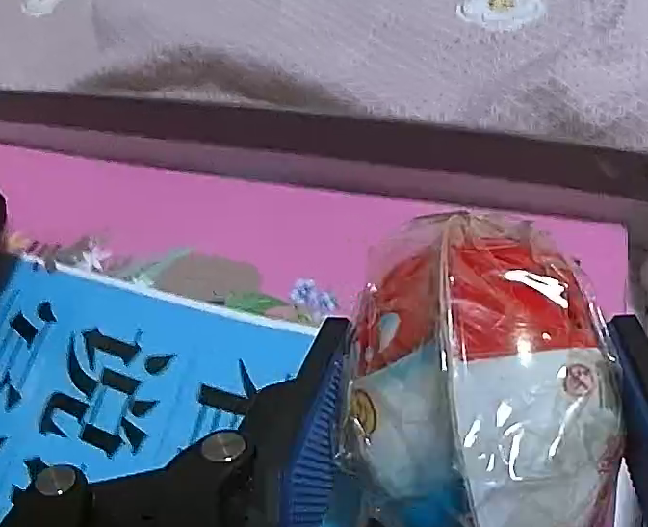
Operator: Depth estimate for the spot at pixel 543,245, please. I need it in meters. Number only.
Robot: 0.101
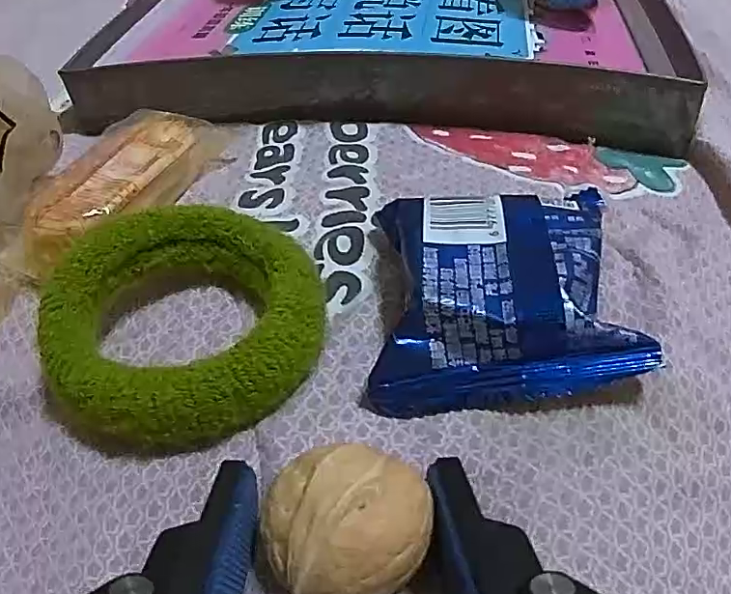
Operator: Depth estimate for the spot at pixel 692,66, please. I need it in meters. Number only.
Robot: 0.221
